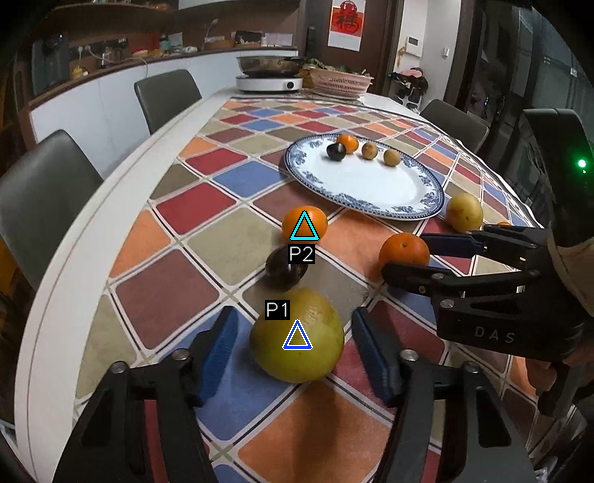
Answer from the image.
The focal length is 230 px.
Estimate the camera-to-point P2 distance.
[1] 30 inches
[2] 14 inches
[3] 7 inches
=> [3]
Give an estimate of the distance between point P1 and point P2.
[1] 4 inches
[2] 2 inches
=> [1]
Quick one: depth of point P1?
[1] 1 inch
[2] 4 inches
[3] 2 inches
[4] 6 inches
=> [2]
